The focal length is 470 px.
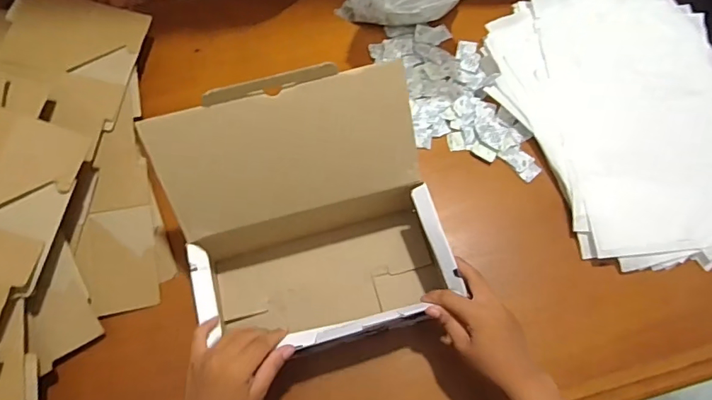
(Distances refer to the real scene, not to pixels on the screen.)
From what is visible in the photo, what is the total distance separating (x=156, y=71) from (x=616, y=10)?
0.699m

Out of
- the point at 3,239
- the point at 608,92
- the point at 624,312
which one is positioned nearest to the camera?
the point at 3,239

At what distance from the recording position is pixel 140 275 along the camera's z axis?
23.90 inches

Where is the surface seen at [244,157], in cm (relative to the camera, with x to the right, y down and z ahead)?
(-12.2, -4.7, 51.2)

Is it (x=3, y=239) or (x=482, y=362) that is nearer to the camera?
(x=482, y=362)

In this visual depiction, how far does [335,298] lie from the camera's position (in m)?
0.599

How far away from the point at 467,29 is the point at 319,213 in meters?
0.381

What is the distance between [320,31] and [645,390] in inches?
26.70

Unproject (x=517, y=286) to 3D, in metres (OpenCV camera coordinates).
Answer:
(0.205, 0.110, 0.595)

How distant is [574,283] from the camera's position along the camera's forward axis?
591 mm

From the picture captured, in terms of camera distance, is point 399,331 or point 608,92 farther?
point 608,92

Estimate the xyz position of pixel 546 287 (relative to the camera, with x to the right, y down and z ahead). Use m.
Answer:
(0.239, 0.111, 0.591)

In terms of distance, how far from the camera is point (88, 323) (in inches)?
22.68

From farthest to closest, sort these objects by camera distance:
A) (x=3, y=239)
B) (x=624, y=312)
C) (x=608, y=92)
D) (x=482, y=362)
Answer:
(x=608, y=92) > (x=624, y=312) > (x=3, y=239) > (x=482, y=362)

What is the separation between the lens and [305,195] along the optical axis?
1.775ft

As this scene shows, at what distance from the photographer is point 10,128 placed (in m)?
0.554

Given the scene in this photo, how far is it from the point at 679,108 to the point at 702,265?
218mm

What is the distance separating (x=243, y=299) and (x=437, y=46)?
480 millimetres

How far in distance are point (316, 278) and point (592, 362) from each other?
0.349 m

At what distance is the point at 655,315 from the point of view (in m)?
0.586

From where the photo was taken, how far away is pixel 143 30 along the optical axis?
2.348 feet

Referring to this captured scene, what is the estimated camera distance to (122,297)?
0.595 m

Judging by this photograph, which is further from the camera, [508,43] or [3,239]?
[508,43]
